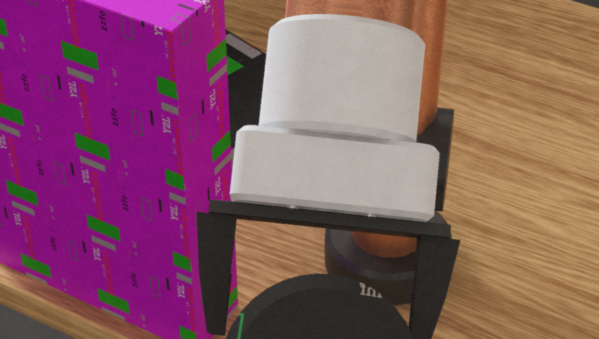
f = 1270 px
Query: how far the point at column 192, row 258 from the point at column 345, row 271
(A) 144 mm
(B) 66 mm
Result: A
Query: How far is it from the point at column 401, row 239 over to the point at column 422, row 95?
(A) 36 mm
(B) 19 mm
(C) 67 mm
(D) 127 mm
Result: D
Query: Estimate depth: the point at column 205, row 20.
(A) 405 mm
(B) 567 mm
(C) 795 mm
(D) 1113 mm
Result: C
